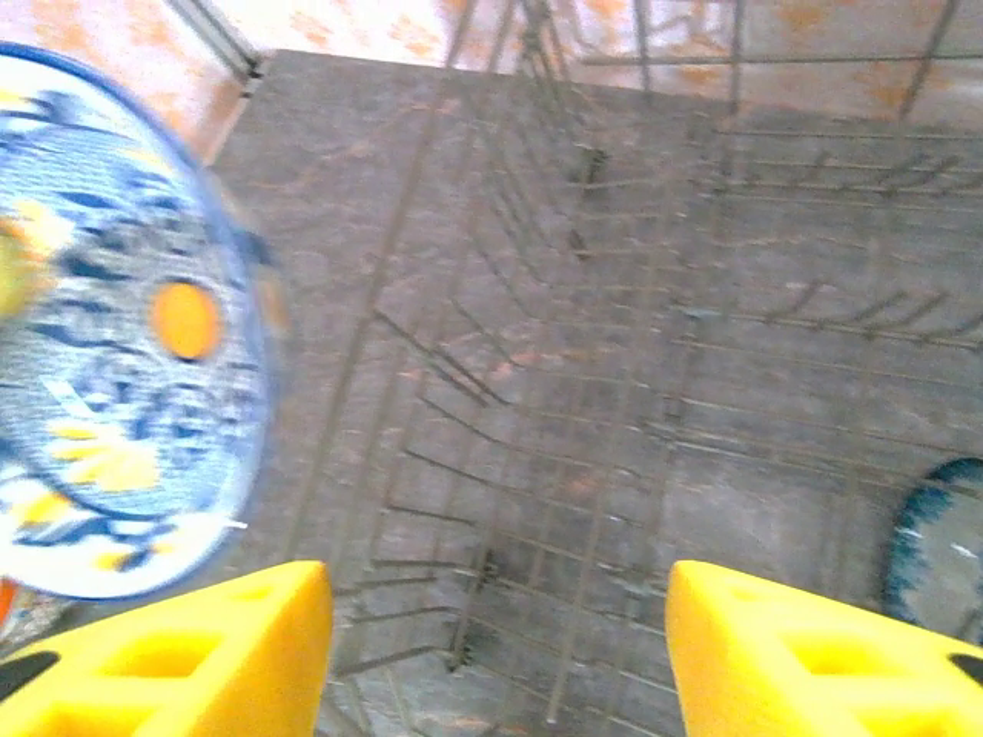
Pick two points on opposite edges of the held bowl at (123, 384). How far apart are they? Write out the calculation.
Physical size ~ 11.6 cm
Opposite edges: (136, 103), (136, 599)
Apparent size = 599 - 103 = 496 px
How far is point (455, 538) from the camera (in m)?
0.454
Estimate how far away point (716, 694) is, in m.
0.074
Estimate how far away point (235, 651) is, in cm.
6.4
